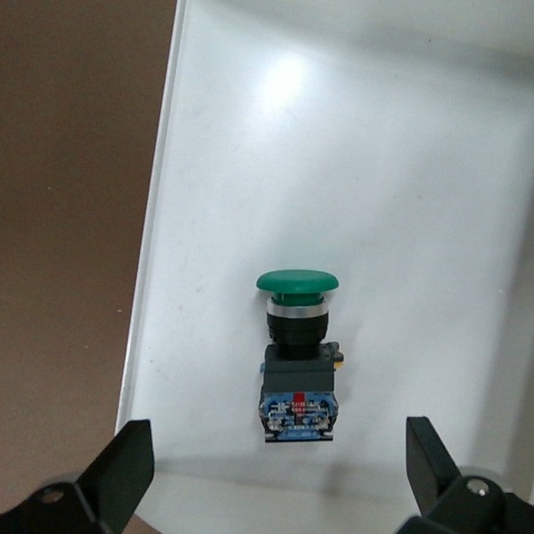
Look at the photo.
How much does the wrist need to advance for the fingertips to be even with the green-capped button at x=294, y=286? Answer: 35 millimetres
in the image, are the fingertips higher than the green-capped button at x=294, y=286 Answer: no
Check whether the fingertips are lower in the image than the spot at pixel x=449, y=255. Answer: yes
